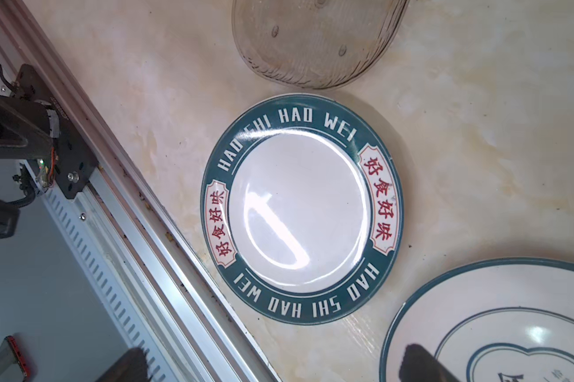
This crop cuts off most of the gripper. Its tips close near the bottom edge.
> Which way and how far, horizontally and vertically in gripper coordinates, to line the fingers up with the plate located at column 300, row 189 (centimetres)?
Move the gripper 2.7 cm to the right and 2.9 cm down.
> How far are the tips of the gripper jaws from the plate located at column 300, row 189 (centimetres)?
The plate located at column 300, row 189 is 18.1 cm away.
